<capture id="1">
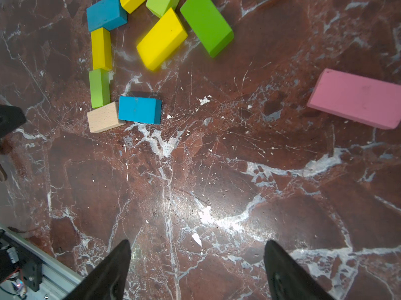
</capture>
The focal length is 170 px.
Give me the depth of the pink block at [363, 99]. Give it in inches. Around 5.4 in.
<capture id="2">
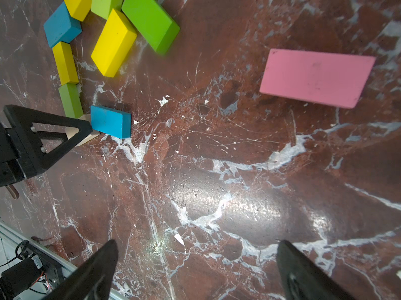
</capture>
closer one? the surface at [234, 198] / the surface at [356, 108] The nearer one is the surface at [356, 108].
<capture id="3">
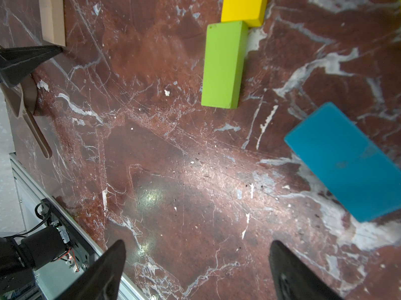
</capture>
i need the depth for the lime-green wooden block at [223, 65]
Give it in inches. Maybe 4.6 in.
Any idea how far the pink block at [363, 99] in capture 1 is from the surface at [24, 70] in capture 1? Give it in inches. Best guess: 20.9 in.
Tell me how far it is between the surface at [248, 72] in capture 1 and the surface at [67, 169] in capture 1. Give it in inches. ~13.2 in
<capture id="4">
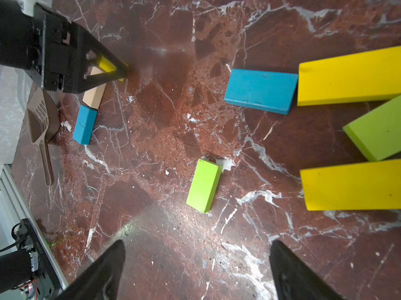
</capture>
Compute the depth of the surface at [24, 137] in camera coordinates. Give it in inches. Estimated at 17.2 in.
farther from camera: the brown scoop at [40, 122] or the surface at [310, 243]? It's the brown scoop at [40, 122].
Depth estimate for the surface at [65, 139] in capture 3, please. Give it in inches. Depth: 11.1 in.
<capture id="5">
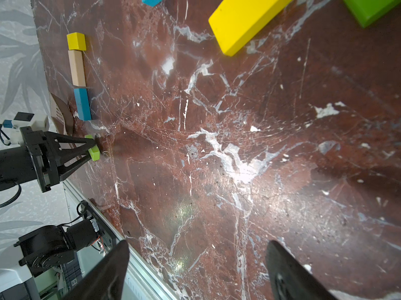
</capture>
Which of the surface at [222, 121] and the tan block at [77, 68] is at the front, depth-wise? Pretty sure it's the surface at [222, 121].
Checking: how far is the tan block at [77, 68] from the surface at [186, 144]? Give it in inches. It's about 11.3 in.
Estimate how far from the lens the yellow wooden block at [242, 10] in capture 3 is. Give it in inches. Estimated at 4.1 in.
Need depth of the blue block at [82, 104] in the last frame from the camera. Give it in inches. Its depth is about 13.3 in.
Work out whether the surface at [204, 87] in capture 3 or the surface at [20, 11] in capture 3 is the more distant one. The surface at [20, 11] in capture 3 is the farther one.
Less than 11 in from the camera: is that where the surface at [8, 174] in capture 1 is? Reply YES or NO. NO
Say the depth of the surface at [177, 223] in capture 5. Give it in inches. Around 9.7 in.
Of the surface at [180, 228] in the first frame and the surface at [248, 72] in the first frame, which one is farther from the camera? Probably the surface at [180, 228] in the first frame.
